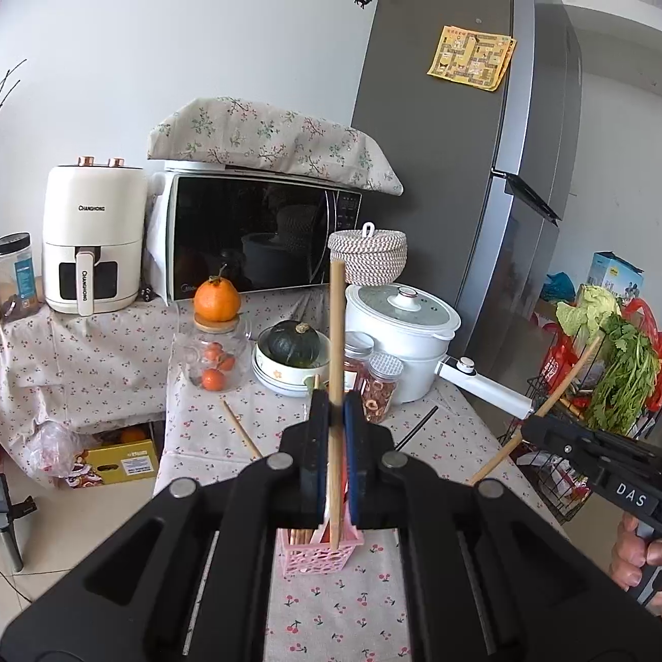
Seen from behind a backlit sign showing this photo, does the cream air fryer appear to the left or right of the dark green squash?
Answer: Right
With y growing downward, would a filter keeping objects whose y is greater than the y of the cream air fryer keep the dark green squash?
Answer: Yes
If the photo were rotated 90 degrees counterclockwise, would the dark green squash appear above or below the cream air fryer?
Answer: Above
